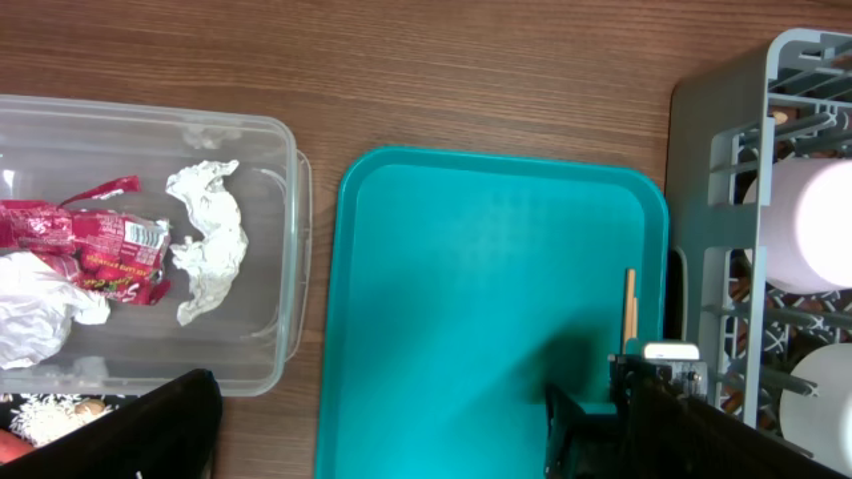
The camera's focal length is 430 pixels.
The red wrapper near 81,240 is positioned to the gripper's left.
Projected onto the approach axis, the distance from the fingertips to the red wrapper near 81,240 comes to 238 mm.
